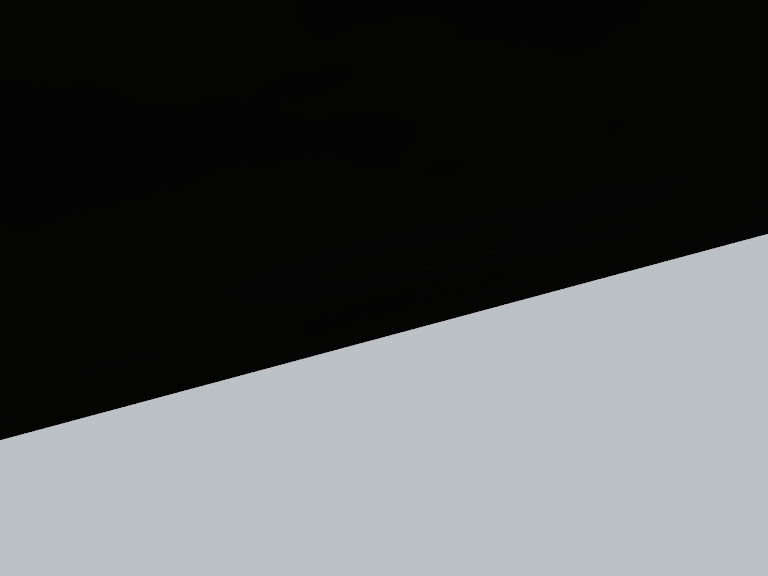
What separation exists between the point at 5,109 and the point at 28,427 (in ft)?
4.205

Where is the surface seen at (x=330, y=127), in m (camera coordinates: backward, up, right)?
(-0.280, 0.110, -0.037)

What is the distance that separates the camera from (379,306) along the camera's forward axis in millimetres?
932

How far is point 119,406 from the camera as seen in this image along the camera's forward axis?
1227mm

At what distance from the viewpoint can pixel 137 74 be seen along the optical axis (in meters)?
0.199

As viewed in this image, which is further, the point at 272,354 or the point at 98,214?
the point at 272,354

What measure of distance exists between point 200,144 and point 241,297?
345mm

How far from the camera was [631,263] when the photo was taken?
1.589 m

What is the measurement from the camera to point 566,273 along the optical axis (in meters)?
1.320

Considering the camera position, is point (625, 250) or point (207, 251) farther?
point (625, 250)

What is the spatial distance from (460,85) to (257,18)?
0.465 feet

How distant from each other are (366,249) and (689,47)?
0.366m

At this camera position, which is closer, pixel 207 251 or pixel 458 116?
pixel 458 116

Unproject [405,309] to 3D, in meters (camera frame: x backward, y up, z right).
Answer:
(-1.074, -0.056, 0.056)

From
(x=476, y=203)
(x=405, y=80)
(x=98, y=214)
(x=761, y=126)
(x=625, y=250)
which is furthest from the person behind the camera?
(x=625, y=250)

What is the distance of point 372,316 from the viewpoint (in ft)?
3.376

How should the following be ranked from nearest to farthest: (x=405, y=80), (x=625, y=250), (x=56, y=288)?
(x=405, y=80) → (x=56, y=288) → (x=625, y=250)

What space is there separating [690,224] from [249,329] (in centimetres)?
116.7

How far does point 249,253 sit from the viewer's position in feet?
1.446

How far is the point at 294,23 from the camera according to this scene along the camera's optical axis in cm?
19.8

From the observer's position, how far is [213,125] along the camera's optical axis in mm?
246

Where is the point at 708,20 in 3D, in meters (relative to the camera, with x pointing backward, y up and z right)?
(-0.290, 0.189, 0.229)

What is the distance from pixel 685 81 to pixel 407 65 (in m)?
0.283
